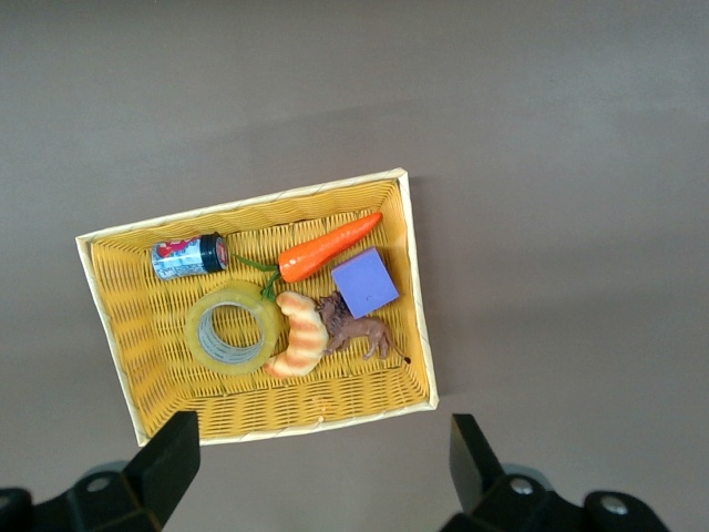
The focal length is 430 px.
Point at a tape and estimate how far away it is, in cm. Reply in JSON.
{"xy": [225, 359], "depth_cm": 54.1}
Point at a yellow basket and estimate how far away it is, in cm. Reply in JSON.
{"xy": [348, 390], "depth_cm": 56.6}
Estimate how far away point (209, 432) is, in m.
0.551
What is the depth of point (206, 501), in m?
0.622
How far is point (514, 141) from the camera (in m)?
0.529
